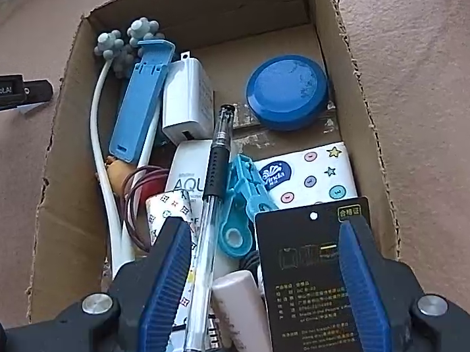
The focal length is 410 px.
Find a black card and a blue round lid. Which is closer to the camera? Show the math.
Black card: pixel (314, 298), depth ~ 16.2 cm
Blue round lid: pixel (287, 93), depth ~ 24.3 cm
Comparison: 16.2 < 24.3
Answer: black card
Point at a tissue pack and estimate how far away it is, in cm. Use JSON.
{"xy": [314, 176], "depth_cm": 20.0}
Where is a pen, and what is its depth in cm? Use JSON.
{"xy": [212, 192], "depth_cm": 19.4}
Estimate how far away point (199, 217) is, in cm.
19.9
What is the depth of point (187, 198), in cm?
19.9
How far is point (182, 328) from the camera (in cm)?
15.9
